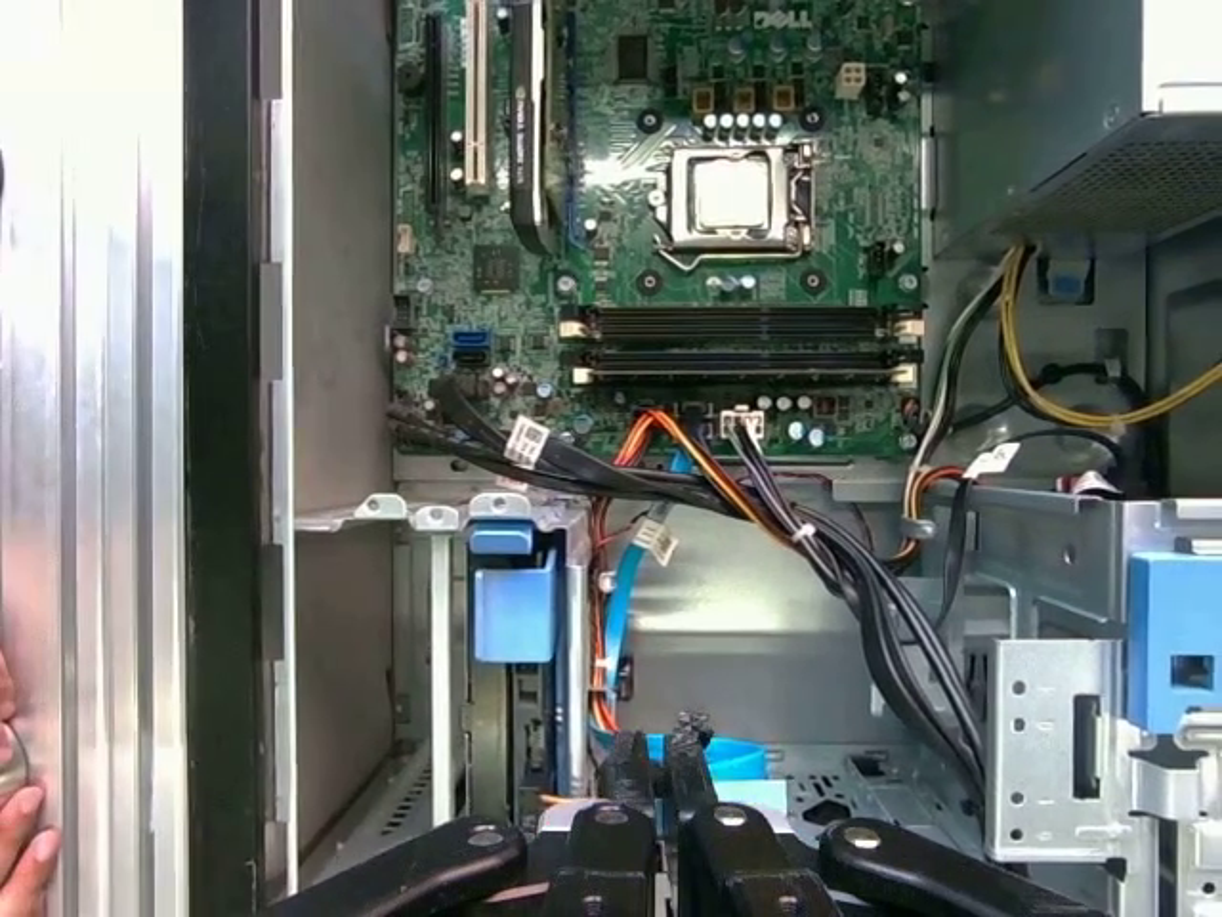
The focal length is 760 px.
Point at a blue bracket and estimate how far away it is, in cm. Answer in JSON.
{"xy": [1173, 587], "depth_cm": 19.4}
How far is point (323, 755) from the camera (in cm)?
27.3
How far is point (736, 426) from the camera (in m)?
0.33
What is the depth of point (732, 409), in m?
0.33
